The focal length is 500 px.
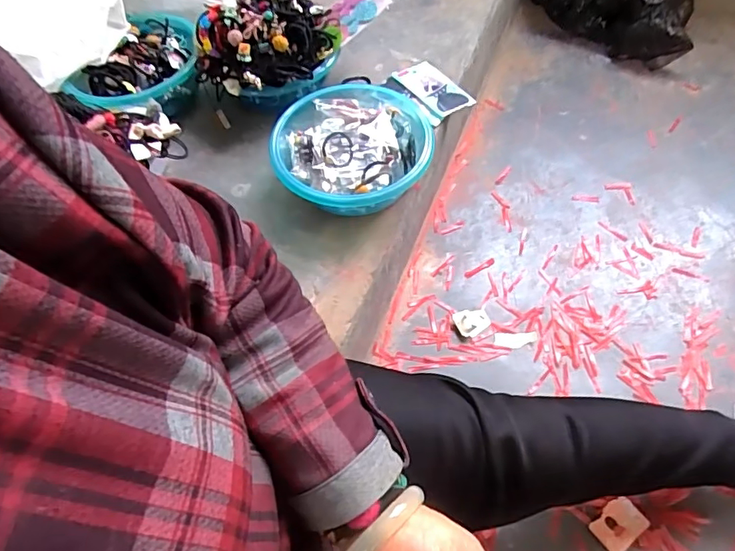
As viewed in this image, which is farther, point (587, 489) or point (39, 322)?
point (587, 489)

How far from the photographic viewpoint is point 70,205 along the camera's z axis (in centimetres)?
19.0

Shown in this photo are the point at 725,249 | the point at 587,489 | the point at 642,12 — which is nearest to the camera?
the point at 587,489

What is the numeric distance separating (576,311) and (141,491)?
0.775 m

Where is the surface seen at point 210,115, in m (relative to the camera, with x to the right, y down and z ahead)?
(-0.264, -0.271, 0.841)

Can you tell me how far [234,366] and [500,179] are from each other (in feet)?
2.593

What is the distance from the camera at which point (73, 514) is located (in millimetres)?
181

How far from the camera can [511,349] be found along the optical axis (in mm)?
808

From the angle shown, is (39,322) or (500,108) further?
(500,108)

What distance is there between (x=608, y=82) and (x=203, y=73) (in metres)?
0.878

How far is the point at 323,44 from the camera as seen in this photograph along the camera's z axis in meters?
0.771

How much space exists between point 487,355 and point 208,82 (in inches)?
24.54

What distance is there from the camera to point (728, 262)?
878 mm

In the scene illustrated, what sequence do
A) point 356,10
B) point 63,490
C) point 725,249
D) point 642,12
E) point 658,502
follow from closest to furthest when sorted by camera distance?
point 63,490 → point 658,502 → point 356,10 → point 725,249 → point 642,12

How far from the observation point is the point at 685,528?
2.175 ft

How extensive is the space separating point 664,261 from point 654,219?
0.302 ft

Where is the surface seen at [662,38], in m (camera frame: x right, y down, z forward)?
(0.648, -0.522, 1.070)

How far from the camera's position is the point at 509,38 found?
46.93 inches

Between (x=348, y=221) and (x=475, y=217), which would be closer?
(x=348, y=221)

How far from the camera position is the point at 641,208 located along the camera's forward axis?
0.942 meters

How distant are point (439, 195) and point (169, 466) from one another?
82.5 cm

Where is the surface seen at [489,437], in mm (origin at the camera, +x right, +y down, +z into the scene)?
(124, 163, 501)

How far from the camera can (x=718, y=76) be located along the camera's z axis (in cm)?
110.1
